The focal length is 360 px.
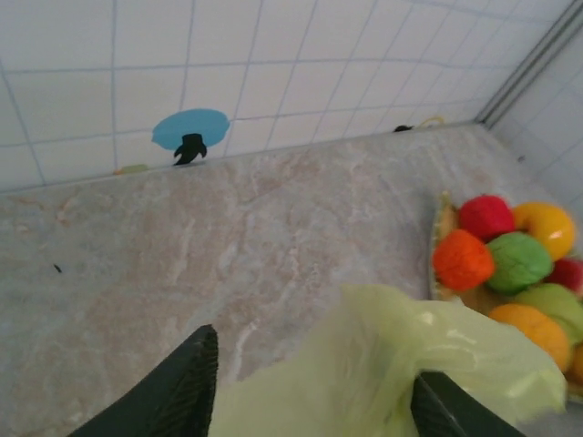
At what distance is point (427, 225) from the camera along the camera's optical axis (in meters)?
0.470

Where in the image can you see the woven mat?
[444,232]

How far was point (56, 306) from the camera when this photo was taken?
278 millimetres

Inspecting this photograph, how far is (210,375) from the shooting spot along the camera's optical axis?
0.088 m

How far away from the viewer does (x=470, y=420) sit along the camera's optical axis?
63 mm

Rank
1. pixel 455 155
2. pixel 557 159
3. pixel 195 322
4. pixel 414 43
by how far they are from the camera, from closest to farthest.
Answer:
pixel 195 322, pixel 414 43, pixel 455 155, pixel 557 159

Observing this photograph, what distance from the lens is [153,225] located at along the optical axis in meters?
0.348

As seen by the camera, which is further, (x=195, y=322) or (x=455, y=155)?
(x=455, y=155)

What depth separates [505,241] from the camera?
0.394 meters

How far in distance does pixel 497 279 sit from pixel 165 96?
0.402 m

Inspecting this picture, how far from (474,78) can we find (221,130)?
0.465 m

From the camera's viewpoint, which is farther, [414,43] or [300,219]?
[414,43]

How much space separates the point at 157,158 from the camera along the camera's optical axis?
407mm

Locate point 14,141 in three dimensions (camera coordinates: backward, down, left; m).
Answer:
(-0.309, -0.069, 0.242)

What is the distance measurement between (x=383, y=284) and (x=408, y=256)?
6.0 centimetres

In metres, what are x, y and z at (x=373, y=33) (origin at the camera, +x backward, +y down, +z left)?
(-0.420, -0.221, -0.098)

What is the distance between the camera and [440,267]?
1.255 ft

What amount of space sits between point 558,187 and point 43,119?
2.673ft
